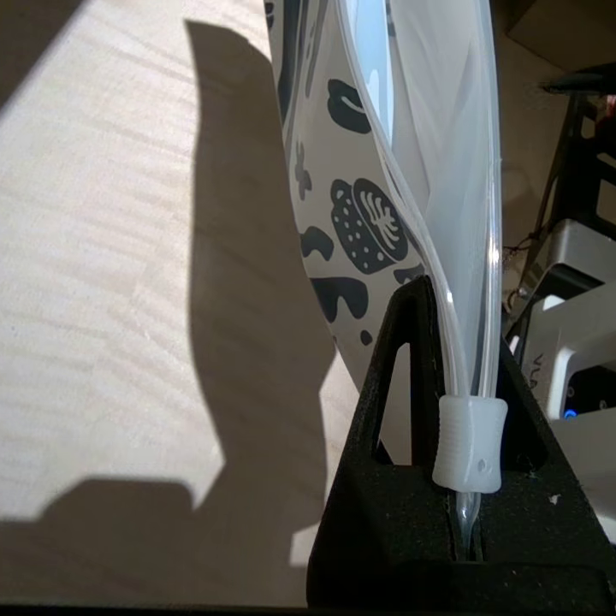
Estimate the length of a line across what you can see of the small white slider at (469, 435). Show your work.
True size ~ 1.4 cm
Edges: (465, 493), (473, 395)
Size in the image = sqrt((473 - 465)**2 + (493 - 395)**2) = 98 px
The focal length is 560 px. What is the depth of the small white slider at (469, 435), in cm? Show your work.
Distance from the camera = focal length * true size / size in the image = 560 * 1.4 / 98 = 8.0 cm
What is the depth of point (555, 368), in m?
0.45
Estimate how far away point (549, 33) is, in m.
1.47
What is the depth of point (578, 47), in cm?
146.7
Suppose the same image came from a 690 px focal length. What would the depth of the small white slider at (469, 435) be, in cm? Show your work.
Distance from the camera = focal length * true size / size in the image = 690 * 1.4 / 98 = 9.9 cm
